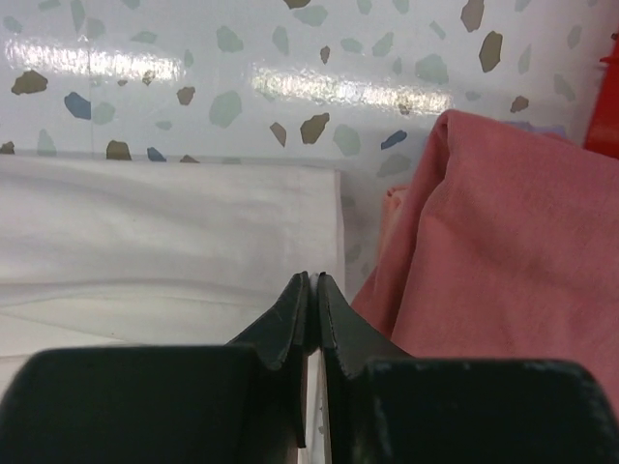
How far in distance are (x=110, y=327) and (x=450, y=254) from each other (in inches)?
7.62

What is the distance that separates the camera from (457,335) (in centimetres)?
16.6

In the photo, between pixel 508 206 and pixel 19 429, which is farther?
pixel 508 206

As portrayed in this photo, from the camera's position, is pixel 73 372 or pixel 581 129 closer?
pixel 73 372

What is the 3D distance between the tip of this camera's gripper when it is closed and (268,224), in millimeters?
80

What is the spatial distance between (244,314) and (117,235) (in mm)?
85

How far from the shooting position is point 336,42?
202 millimetres

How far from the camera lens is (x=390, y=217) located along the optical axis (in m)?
0.214

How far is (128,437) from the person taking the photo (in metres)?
0.029

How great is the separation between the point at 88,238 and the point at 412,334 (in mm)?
181

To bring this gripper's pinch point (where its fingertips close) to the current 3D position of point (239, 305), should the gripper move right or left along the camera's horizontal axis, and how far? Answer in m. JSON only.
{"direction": "left", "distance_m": 0.045}

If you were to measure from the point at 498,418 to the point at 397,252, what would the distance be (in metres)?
0.133

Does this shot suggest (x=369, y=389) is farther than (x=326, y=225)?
No

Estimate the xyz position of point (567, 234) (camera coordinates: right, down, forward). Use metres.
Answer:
(0.096, -0.001, 0.144)

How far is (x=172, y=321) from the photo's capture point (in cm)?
22.4

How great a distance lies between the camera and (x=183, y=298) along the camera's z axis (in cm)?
22.2

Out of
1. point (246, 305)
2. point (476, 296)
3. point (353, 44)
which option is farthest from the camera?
point (246, 305)

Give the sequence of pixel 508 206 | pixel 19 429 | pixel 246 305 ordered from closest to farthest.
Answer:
pixel 19 429 → pixel 508 206 → pixel 246 305

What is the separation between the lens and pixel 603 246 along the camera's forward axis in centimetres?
14.8

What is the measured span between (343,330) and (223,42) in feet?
0.576

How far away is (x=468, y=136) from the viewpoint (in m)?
0.132

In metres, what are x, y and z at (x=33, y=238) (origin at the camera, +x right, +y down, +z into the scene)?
(-0.158, 0.000, 0.209)

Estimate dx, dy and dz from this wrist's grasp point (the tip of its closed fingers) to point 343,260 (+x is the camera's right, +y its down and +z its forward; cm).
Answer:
(1.8, -0.4, 8.3)

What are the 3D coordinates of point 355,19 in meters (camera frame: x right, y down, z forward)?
(0.020, -0.115, 0.199)

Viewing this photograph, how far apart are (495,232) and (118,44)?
20.5cm

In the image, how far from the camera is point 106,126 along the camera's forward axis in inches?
8.15

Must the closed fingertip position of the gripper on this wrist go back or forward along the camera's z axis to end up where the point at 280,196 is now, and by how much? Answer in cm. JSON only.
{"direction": "forward", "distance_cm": 6.9}
